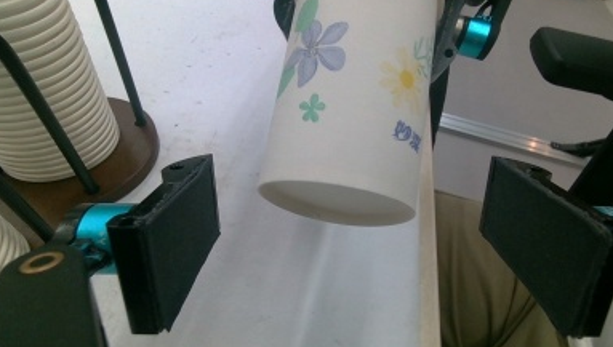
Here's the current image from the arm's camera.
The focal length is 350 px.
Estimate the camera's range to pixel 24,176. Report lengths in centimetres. Looks like 22.0 centimetres.
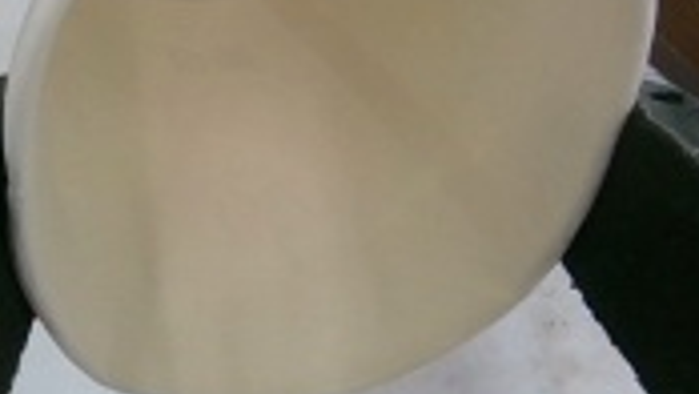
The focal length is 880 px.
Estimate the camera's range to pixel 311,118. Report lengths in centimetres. Looks like 13.5 centimetres.
